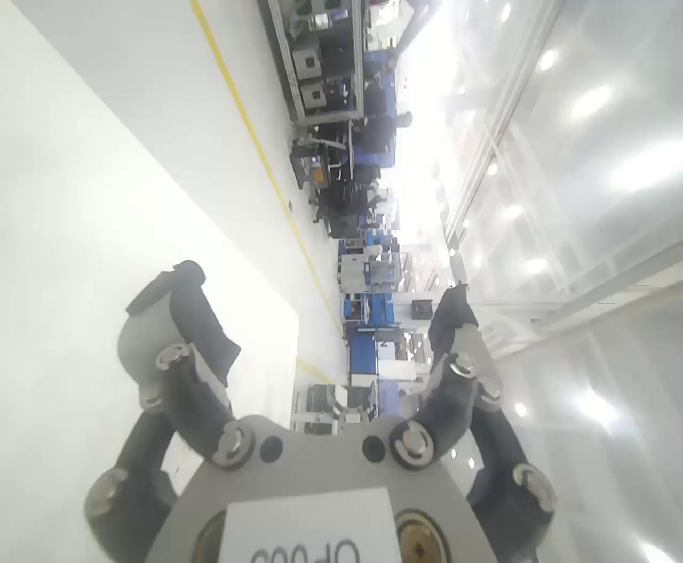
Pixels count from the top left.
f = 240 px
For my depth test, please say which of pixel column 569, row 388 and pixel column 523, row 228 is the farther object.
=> Pixel column 523, row 228
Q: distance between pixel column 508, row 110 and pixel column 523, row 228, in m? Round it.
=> Around 2.3 m
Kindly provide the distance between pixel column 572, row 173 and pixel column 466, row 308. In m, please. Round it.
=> Around 5.5 m
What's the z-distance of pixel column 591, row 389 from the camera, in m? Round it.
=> Around 3.6 m
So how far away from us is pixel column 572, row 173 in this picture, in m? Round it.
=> Around 3.7 m
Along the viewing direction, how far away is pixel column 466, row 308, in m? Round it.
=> Around 0.1 m
